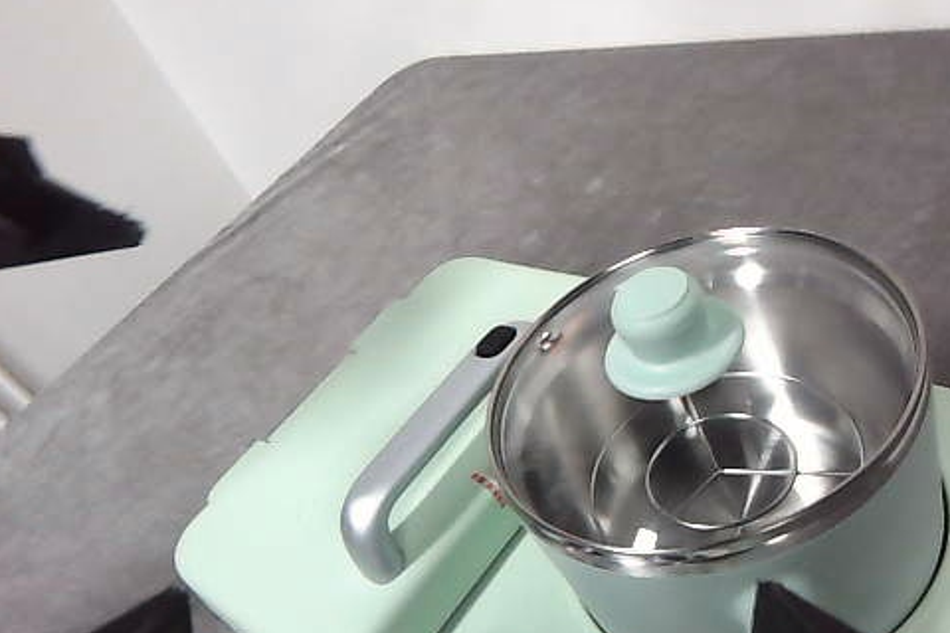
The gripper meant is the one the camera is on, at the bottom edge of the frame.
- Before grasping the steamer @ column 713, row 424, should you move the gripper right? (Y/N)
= Y
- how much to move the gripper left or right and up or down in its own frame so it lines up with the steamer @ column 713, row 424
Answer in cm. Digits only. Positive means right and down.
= [9.1, 5.8]
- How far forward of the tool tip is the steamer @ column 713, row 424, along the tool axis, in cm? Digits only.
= 20.7
